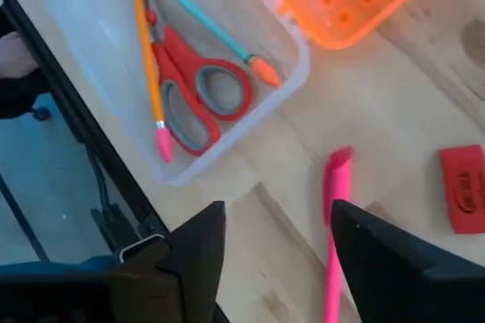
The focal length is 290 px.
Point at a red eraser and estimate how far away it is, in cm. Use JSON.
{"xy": [463, 190], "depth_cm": 16.7}
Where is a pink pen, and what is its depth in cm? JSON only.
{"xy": [332, 280], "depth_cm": 20.0}
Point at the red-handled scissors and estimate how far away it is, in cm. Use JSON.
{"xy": [191, 81], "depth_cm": 22.1}
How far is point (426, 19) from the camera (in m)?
0.17
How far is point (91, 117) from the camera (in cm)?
27.1
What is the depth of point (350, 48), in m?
0.19
